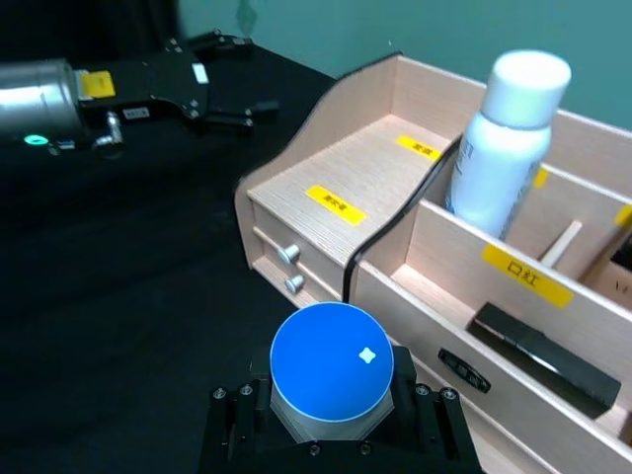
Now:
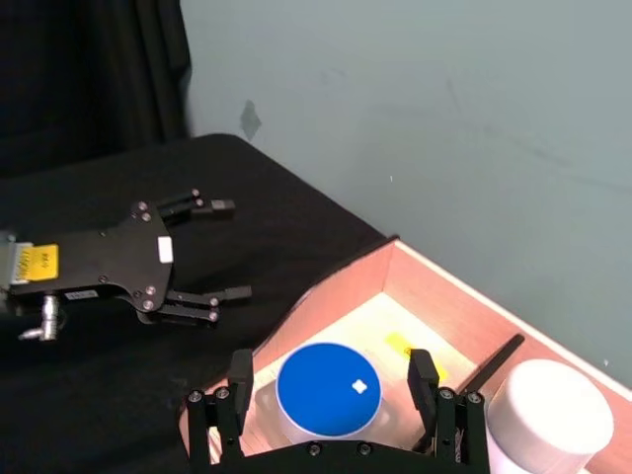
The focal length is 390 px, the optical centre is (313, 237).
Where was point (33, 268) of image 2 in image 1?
[93, 88]
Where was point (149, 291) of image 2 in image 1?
[193, 104]
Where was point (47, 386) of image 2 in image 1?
[109, 226]
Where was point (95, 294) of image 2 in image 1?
[147, 113]
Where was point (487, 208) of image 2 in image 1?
[481, 47]
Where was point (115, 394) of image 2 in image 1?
[167, 226]
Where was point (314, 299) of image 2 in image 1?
[334, 99]
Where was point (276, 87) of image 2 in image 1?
out of view
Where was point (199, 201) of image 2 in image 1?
[222, 39]
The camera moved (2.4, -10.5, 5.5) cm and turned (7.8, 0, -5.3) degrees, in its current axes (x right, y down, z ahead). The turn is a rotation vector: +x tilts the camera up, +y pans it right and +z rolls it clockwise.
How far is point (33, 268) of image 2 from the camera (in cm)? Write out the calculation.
Same point in image 1: (93, 88)
Lens distortion: small
With the camera's turn undone = (93, 88) rotated by (-7.8, 0, 5.3) degrees = (114, 128)
Shift in y = 128 − 268 = -140 px
Pixels from centre = 128 − 237 = -109 px
Depth = (focal length × move down − pixels from centre × move ahead) / shift = (390 × (-10.5) − (-109) × 5.5) / (-140) = (-4095 − (-599.5)) / (-140) = -3495.5 / (-140) = 25.0 cm
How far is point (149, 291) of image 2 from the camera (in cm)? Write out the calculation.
Same point in image 1: (193, 104)
Lens distortion: small
With the camera's turn undone = (193, 104) rotated by (-7.8, 0, 5.3) degrees = (207, 151)
Shift in y = 151 − 291 = -140 px
Pixels from centre = 151 − 237 = -86 px
Depth = (focal length × move down − pixels from centre × move ahead) / shift = (390 × (-10.5) − (-86) × 5.5) / (-140) = (-4095 − (-473)) / (-140) = -3622 / (-140) = 25.9 cm
